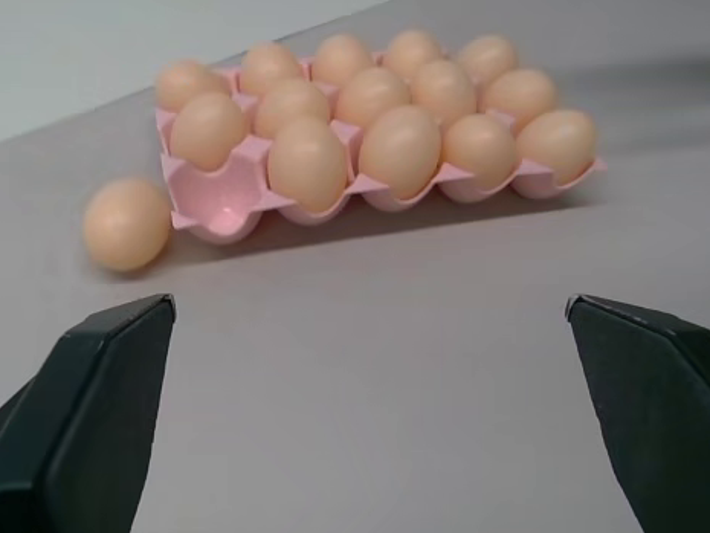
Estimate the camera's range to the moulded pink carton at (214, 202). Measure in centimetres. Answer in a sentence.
In camera coordinates, the moulded pink carton at (214, 202) has a depth of 29.4cm.
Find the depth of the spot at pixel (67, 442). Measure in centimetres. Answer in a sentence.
The range from the camera to the spot at pixel (67, 442) is 6.0cm.
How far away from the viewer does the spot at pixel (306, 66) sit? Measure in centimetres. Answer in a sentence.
The depth of the spot at pixel (306, 66) is 37.0cm.
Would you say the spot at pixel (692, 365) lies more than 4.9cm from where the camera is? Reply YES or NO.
YES
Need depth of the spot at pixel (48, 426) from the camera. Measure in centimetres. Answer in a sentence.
The camera sees the spot at pixel (48, 426) at a depth of 6.0cm.
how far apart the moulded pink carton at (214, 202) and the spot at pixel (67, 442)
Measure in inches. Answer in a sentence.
A string stretched from the moulded pink carton at (214, 202) to the spot at pixel (67, 442) would measure 9.5in.
